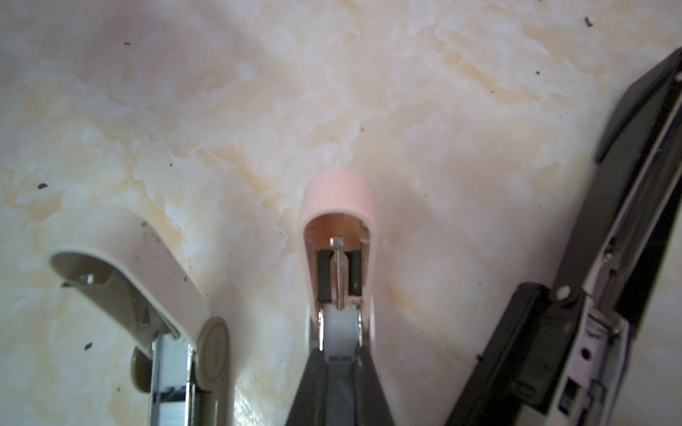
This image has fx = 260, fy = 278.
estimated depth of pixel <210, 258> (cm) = 13.5
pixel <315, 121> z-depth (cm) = 15.6
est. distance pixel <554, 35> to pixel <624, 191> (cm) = 11.6
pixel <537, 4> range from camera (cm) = 17.8
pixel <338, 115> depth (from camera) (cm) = 15.7
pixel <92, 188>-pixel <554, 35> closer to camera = pixel <92, 188>
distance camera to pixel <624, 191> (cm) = 11.2
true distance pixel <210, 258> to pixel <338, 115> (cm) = 10.3
